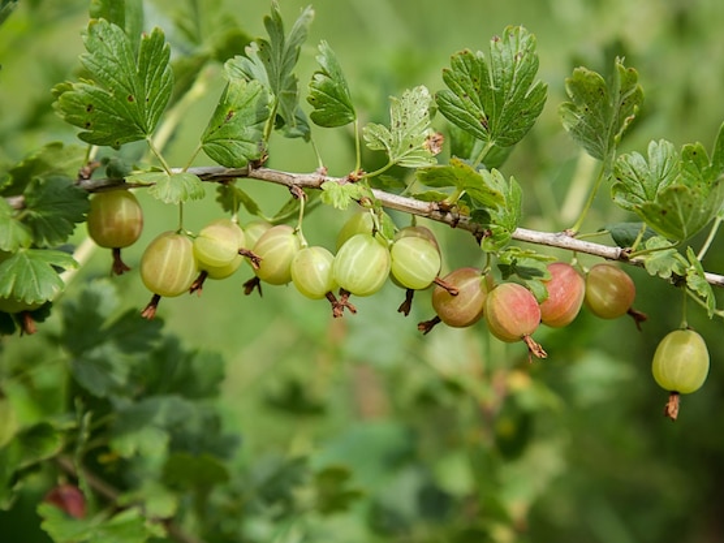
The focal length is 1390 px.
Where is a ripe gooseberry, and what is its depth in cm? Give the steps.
Position in the image: (680, 366)
Endpoints: (671, 418), (688, 328)
Apparent size = √((688 − 671)² + (418 − 328)²) = 92 px
True size ≈ 2.7 cm
Depth = focal length × true size / apparent size = 1390 × 2.7 / 92 = 40.8 cm
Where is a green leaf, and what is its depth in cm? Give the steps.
Position in the image: (117, 86)
Endpoints: (90, 142), (155, 29)
Apparent size = √((155 − 90)² + (142 − 29)²) = 130 px
True size ≈ 3.8 cm
Depth = focal length × true size / apparent size = 1390 × 3.8 / 130 = 40.6 cm
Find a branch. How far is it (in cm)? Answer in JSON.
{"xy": [464, 224], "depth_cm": 41.7}
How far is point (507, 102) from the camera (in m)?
0.420
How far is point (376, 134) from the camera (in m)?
0.417
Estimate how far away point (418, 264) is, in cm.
40.9
